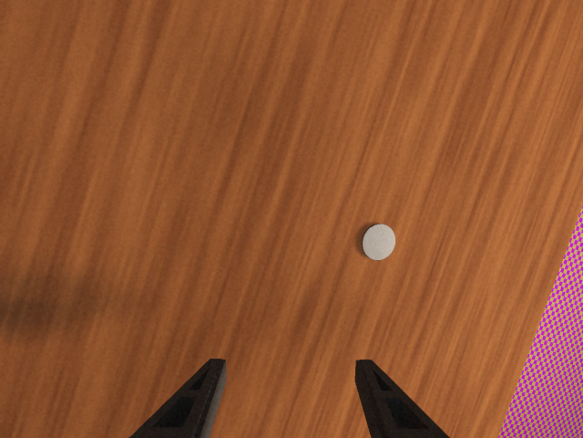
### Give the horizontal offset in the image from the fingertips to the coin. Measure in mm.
Right 50 millimeters.

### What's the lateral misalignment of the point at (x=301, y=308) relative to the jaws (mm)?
Right 6 millimeters.

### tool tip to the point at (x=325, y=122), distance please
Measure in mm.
120 millimeters.

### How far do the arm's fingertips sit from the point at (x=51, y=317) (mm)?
111 millimeters.

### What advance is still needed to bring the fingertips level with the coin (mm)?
55 millimeters.

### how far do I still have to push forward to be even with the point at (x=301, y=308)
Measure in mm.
43 millimeters.

